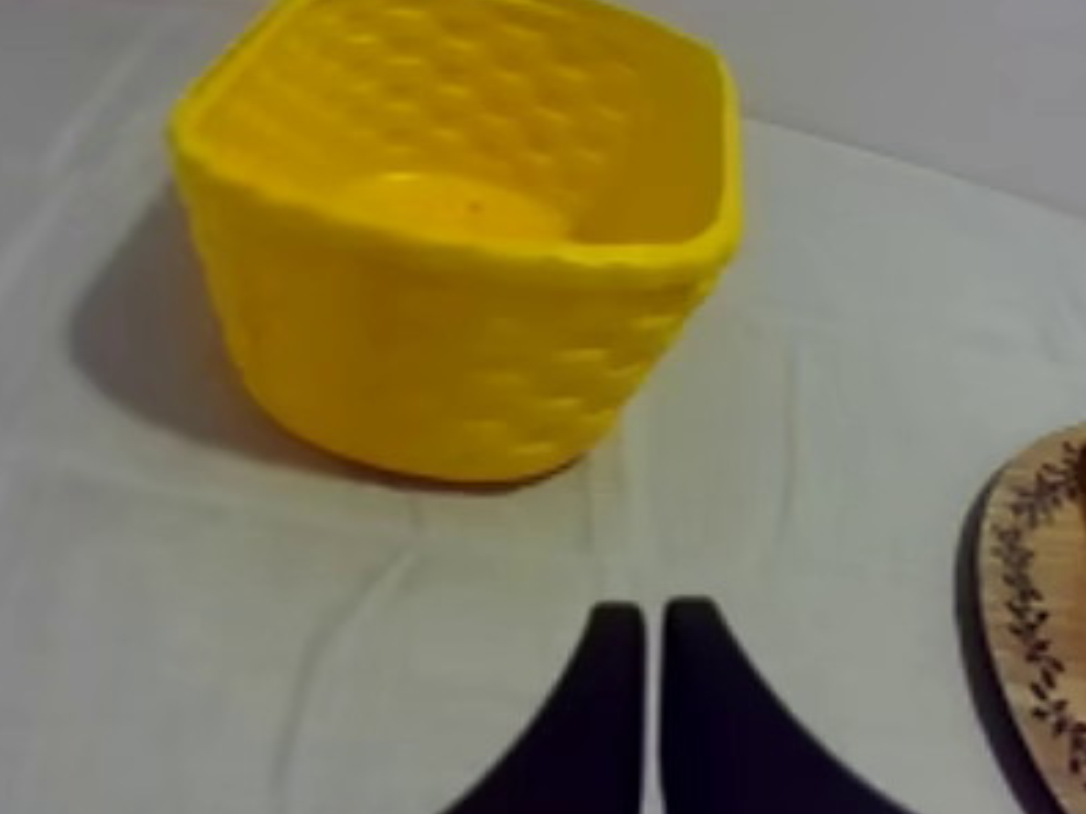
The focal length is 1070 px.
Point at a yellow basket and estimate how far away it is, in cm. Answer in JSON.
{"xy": [456, 143], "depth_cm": 50.8}
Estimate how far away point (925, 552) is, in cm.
42.9
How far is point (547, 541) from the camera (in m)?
0.38
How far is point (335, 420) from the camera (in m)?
0.36
